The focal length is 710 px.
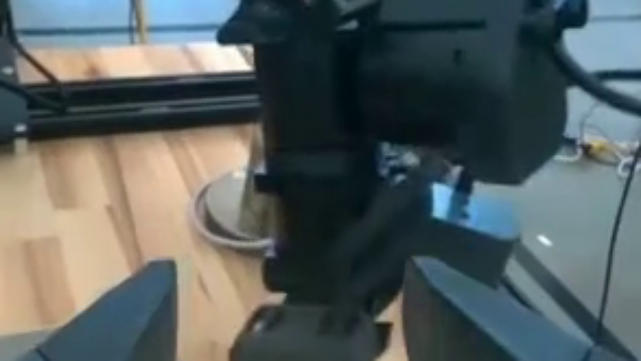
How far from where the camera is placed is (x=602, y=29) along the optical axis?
12.134 feet

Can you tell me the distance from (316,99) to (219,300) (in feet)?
0.78

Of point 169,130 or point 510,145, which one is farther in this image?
point 169,130

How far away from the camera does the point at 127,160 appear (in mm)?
610

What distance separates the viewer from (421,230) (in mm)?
331

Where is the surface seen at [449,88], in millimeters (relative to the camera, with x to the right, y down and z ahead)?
(46, -34, 268)

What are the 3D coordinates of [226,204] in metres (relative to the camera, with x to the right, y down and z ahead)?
(-0.077, 0.019, 0.566)

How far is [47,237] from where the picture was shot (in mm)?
512

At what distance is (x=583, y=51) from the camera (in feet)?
11.19

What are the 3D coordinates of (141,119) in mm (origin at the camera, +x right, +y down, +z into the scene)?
(-169, -57, 650)

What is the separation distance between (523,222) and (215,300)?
1842 mm

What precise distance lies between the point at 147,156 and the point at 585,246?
71.45 inches

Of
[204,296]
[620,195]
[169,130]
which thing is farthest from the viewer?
[620,195]

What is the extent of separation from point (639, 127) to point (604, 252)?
91.4 centimetres

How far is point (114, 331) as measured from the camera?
7.6cm

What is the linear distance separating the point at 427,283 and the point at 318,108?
210mm

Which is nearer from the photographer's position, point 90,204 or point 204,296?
point 204,296

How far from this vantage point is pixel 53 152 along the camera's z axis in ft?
1.97

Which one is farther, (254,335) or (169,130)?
(169,130)

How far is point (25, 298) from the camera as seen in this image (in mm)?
460

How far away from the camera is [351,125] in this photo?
308mm

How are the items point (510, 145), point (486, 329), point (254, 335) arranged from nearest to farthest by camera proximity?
point (486, 329) < point (510, 145) < point (254, 335)

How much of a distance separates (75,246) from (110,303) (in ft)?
1.50
